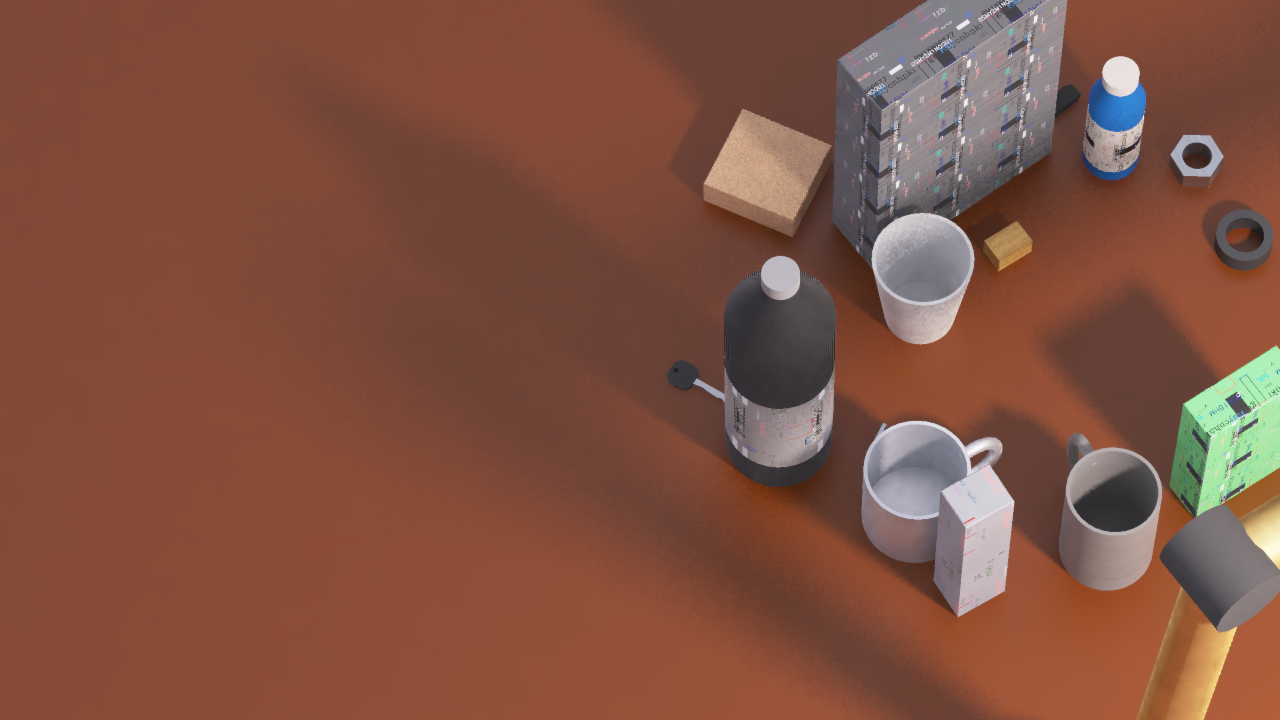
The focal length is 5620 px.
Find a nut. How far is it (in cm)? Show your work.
Position in the image: (1197, 147)
Edge pixels: (1170, 161), (1222, 161)
Apparent size = 1222 - 1170 = 52 px
Actual size ~ 4.3 cm
Depth = focal length * actual size / apparent size = 5620 * 4.3 / 52 = 464.7 cm
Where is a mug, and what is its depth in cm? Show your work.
Position in the image: (1108, 515)
Edge pixels: (1063, 509), (1158, 517)
Apparent size = sqrt((1158 - 1063)**2 + (517 - 509)**2) = 95 px
Actual size ~ 7.5 cm
Depth = focal length * actual size / apparent size = 5620 * 7.5 / 95 = 443.7 cm
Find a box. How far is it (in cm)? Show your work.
Position in the image: (943, 110)
Edge pixels: (834, 179), (1064, 26)
Apparent size = sqrt((1064 - 834)**2 + (179 - 26)**2) = 276 px
Actual size ~ 23.4 cm
Depth = focal length * actual size / apparent size = 5620 * 23.4 / 276 = 476.5 cm
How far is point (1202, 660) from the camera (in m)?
4.093
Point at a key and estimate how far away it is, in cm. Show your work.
Position in the image: (689, 379)
Edge pixels: (670, 368), (724, 398)
Apparent size = sqrt((724 - 670)**2 + (398 - 368)**2) = 62 px
Actual size ~ 5.2 cm
Depth = focal length * actual size / apparent size = 5620 * 5.2 / 62 = 471.4 cm
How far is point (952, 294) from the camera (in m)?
4.555
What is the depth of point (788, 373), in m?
4.397
